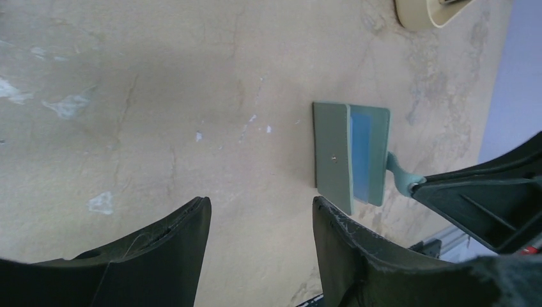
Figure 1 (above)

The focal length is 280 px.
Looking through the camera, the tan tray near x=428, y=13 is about 32.1 centimetres away.
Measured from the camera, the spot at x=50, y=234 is 18.0 centimetres away.
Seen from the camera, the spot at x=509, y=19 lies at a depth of 59.0 centimetres.
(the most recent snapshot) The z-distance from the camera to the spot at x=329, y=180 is 28.8 centimetres.
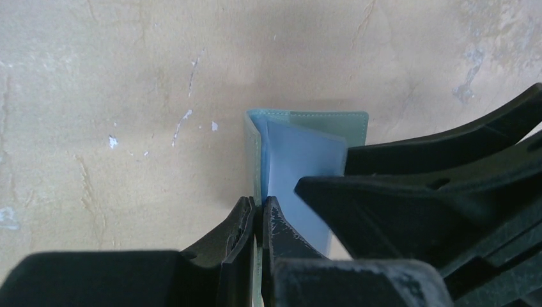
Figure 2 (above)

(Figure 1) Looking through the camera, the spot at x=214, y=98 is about 22.9 centimetres away.
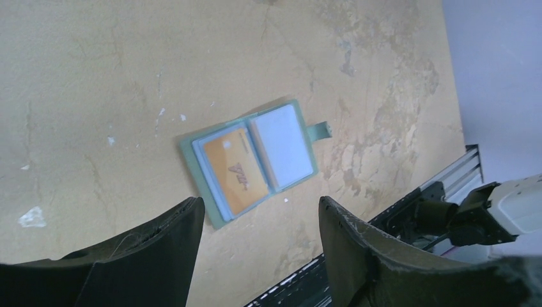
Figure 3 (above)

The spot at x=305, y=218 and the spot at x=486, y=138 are 54.0 centimetres apart.
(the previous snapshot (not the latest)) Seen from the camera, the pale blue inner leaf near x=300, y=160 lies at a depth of 18.9 centimetres.
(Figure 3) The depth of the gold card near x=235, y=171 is 30.7 centimetres.
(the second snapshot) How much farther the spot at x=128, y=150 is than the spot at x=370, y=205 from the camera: 5.9 centimetres.
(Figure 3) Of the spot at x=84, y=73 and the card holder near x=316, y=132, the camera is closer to the spot at x=84, y=73.
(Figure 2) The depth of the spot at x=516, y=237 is 9.3 centimetres.
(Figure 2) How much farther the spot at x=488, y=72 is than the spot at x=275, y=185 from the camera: 11.6 centimetres.
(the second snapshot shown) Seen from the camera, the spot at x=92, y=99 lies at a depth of 17.8 centimetres.
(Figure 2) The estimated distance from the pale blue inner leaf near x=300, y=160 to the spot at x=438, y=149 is 8.3 centimetres.
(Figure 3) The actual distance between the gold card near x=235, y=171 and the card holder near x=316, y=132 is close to 12.8 centimetres.
